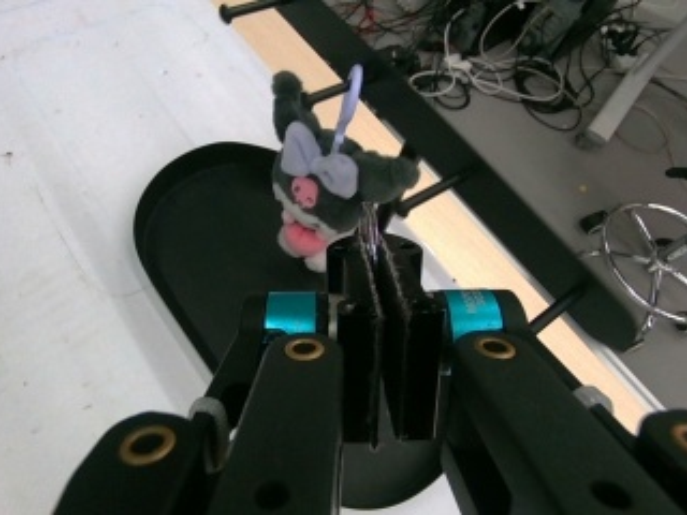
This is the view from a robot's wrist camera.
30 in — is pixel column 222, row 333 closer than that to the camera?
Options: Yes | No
Yes
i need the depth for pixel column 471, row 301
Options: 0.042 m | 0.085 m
0.085 m
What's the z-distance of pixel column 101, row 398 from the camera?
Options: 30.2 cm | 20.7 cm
30.2 cm
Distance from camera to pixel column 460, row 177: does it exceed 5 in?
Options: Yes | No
Yes
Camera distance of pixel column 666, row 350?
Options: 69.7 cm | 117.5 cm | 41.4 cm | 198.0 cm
117.5 cm
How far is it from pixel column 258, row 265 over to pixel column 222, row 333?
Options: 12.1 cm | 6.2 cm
6.2 cm
